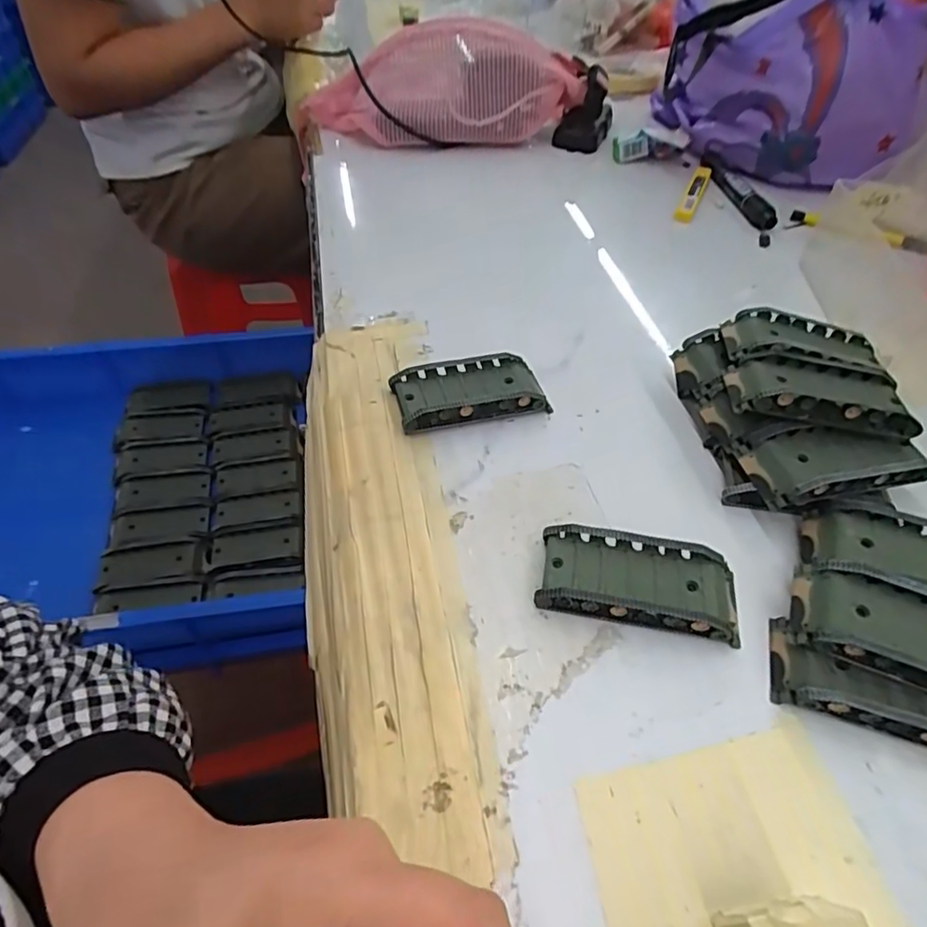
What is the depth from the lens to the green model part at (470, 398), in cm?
38.1
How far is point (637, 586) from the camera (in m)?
0.285
